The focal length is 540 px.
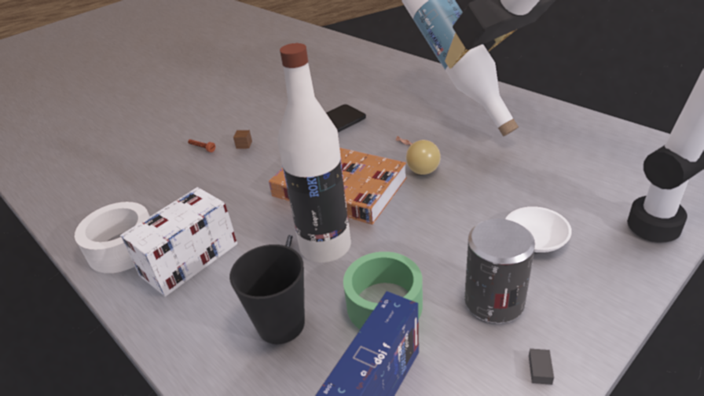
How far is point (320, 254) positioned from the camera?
0.751 meters

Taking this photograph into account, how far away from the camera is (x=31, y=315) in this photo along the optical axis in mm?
1632

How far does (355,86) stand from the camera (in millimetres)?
1173

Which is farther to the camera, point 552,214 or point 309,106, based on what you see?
point 552,214

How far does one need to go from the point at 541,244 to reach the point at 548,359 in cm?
19.5

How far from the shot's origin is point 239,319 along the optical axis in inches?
27.27

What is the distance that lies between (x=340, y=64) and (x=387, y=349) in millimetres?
877

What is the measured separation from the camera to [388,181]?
2.763 feet

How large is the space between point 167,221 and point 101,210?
0.510ft

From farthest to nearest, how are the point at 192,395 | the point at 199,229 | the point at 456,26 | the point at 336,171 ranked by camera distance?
the point at 456,26 > the point at 199,229 > the point at 336,171 > the point at 192,395

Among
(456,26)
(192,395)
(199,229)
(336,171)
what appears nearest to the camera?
(192,395)

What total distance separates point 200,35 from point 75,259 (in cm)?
87.6

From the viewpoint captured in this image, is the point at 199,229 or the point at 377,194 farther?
the point at 377,194

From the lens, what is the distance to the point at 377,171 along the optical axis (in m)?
0.866

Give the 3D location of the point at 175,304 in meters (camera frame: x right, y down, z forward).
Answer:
(-0.237, 0.143, 0.723)

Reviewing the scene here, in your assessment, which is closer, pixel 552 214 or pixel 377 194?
pixel 552 214

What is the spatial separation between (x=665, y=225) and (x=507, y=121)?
0.298 meters

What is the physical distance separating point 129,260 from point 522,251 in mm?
543

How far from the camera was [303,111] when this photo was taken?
0.632m

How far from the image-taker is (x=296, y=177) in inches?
26.49

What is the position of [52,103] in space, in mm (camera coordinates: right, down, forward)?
(-692, -219, 1243)

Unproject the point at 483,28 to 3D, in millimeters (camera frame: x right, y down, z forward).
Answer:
(185, -239, 759)

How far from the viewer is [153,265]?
2.297 feet
